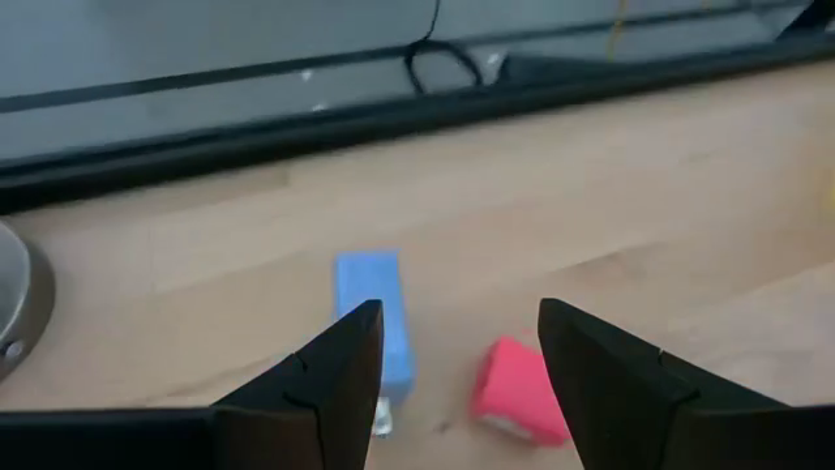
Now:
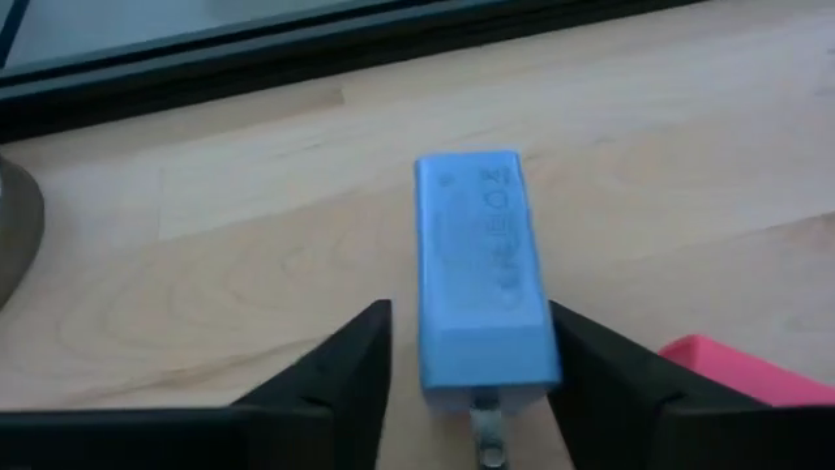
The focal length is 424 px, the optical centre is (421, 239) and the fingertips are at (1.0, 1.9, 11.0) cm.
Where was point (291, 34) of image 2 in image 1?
[245, 140]
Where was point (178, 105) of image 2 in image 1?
[160, 184]
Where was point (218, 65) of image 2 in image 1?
[193, 158]
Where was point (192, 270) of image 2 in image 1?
[182, 314]
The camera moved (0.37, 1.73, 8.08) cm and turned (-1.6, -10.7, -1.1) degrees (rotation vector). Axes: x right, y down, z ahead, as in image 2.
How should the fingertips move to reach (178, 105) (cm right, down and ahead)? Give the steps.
Match in image 1: (160, 184)
Lens distortion: small
With the camera's turn undone = (160, 184) rotated by (1.6, 10.7, 1.1) degrees = (259, 173)
Parallax in x = 259 - 178 = 81 px
Pixels from centre = 259 - 421 = -162 px
Depth = (focal length * move right - pixels from centre * move ahead) / parallax = (424 * 0.37 - (-162) * 8.08) / 81 = (156.88 - (-1308.96)) / 81 = 1465.84 / 81 = 18.1 cm
Right of the camera = (x - centre x) * depth / focal length = (178 - 421) * 18.1 / 424 = -10.4 cm
Down from the camera = (y - centre y) * depth / focal length = (105 - 239) * 18.1 / 424 = -5.7 cm
Offset = (right, down, depth) - fingertips = (-10.4, -5.7, 18.1) - (1.0, 1.9, 11.0) = (-11.4, -7.6, 7.1) cm
Between the fingers? no
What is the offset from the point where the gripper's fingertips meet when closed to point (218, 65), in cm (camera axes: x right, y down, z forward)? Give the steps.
Match in image 1: (193, 158)
Lens distortion: small
With the camera's turn undone = (193, 158) rotated by (1.6, 10.7, 1.1) degrees = (287, 149)
Parallax in y = 149 - 65 = 84 px
Pixels from centre = 149 - 239 = -90 px
Depth = (focal length * move down - pixels from centre * move ahead) / parallax = (424 * 1.73 - (-90) * 8.08) / 84 = (733.52 - (-727.2)) / 84 = 1460.72 / 84 = 17.4 cm
Right of the camera = (x - centre x) * depth / focal length = (218 - 421) * 17.4 / 424 = -8.3 cm
Down from the camera = (y - centre y) * depth / focal length = (65 - 239) * 17.4 / 424 = -7.1 cm
Offset = (right, down, depth) - fingertips = (-8.3, -7.1, 17.4) - (1.0, 1.9, 11.0) = (-9.3, -9.0, 6.4) cm
Between the fingers? no
